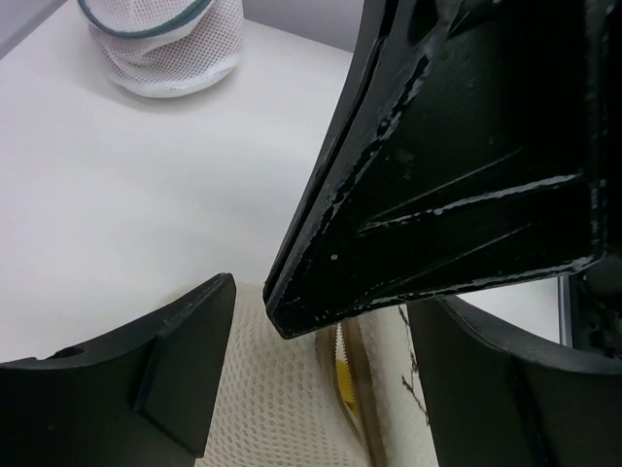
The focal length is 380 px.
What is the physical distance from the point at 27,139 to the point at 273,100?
0.278 metres

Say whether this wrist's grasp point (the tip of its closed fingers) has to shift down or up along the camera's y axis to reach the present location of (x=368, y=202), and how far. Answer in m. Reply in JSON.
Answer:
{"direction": "up", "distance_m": 0.026}

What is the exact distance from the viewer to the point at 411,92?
69mm

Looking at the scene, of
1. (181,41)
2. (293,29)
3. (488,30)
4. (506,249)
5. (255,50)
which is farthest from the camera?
(293,29)

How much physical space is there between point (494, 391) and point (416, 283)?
30 mm

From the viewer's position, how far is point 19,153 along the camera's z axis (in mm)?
397

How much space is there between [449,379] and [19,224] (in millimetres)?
416

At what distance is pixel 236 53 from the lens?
1.485 ft

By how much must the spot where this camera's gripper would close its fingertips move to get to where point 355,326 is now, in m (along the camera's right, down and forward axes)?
(0.015, 0.018, 0.003)

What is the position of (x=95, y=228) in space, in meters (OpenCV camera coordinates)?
(-0.217, -0.006, 0.371)

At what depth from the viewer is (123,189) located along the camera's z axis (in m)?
0.395

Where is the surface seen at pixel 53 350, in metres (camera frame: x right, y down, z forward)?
(-0.220, 0.098, 0.315)

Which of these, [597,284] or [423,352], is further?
[597,284]

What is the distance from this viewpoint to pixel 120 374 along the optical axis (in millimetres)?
68

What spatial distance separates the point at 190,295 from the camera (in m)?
0.118

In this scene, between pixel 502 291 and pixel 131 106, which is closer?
pixel 502 291

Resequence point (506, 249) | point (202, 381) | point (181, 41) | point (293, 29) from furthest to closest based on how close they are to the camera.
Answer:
point (293, 29) → point (181, 41) → point (202, 381) → point (506, 249)

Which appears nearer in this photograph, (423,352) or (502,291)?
(423,352)

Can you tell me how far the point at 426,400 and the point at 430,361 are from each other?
15 mm

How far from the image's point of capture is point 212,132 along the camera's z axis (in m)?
0.447

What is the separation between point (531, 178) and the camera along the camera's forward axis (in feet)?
0.262

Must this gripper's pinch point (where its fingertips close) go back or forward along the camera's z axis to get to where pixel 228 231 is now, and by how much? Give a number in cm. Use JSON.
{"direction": "forward", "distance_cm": 24.1}

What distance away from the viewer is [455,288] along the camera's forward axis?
9.2 cm

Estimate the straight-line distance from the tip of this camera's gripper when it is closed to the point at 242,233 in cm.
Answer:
25.5

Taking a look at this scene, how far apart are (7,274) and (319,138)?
0.346 m

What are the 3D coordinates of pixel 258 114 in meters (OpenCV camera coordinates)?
(-0.072, -0.149, 0.471)

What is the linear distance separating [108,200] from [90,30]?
194 mm
